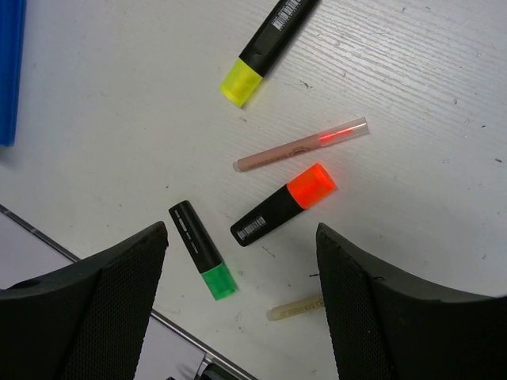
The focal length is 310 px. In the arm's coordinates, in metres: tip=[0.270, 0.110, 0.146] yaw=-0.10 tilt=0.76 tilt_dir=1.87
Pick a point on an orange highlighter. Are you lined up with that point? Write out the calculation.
Orange highlighter: at (312, 185)
Spot straight below the gripper: (296, 188)
Error right in the image ≈ 0.013 m
Error up in the image ≈ 0.003 m
Image right, in the arm's axes = (cos(yaw), sin(yaw)) = (cos(-0.10), sin(-0.10)) = (0.995, -0.100)
Image up, in the arm's axes = (-sin(yaw), cos(yaw)) = (0.100, 0.995)
Move = error right × image right + error up × image up = 0.013 × (0.995, -0.100) + 0.003 × (0.100, 0.995) = (0.013, 0.002) m
Target = tip + move = (0.270, 0.110) + (0.013, 0.002) = (0.283, 0.112) m
Length of the move = √(0.013² + 0.002²) = 0.013 m
Lined up (within 0.02 m)? 0.013 < 0.02, so yes
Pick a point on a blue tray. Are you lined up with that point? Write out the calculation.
Blue tray: at (9, 95)
Spot straight below the gripper: (296, 188)
Error right in the image ≈ -0.347 m
Error up in the image ≈ 0.089 m
Image right, in the arm's axes = (cos(yaw), sin(yaw)) = (cos(-0.10), sin(-0.10)) = (0.995, -0.100)
Image up, in the arm's axes = (-sin(yaw), cos(yaw)) = (0.100, 0.995)
Move = error right × image right + error up × image up = -0.347 × (0.995, -0.100) + 0.089 × (0.100, 0.995) = (-0.336, 0.123) m
Target = tip + move = (0.270, 0.110) + (-0.336, 0.123) = (-0.066, 0.233) m
Length of the move = √((-0.336)² + 0.123²) = 0.358 m
Lined up (within 0.02 m)? 0.358 ≥ 0.02, so no
